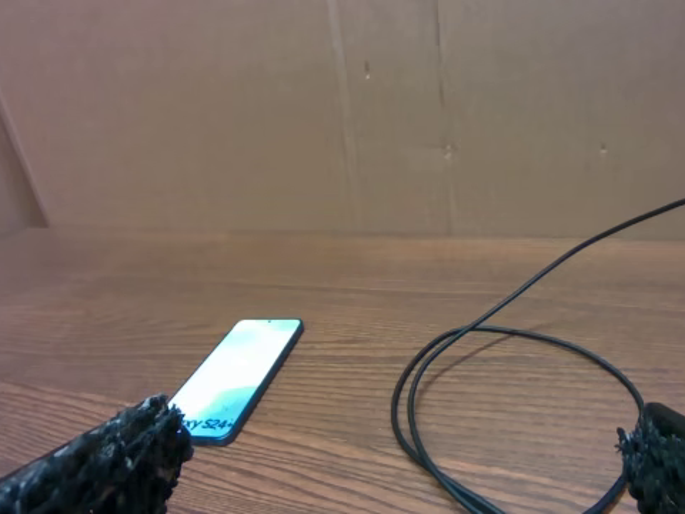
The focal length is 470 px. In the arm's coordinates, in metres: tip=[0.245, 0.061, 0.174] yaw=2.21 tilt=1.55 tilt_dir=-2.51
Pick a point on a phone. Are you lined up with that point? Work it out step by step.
Phone: pixel (217, 399)
Going straight down, the gripper lands: below the image
Gap right in the image: about -0.179 m
Gap up in the image: about 0.220 m
Image right, in the arm's axes = (cos(yaw), sin(yaw)) = (cos(2.21), sin(2.21)) = (-0.597, 0.803)
Image up, in the arm's axes = (-sin(yaw), cos(yaw)) = (-0.803, -0.597)
Move = gap right * image right + gap up * image up = -0.179 * (-0.597, 0.803) + 0.220 * (-0.803, -0.597) = (-0.070, -0.275) m
Goal = tip + move = (0.245, 0.061) + (-0.070, -0.275) = (0.175, -0.214) m
Length of the move = sqrt((-0.070)^2 + (-0.275)^2) = 0.284 m
Lined up (within 0.02 m)? 0.284 >= 0.02, so no
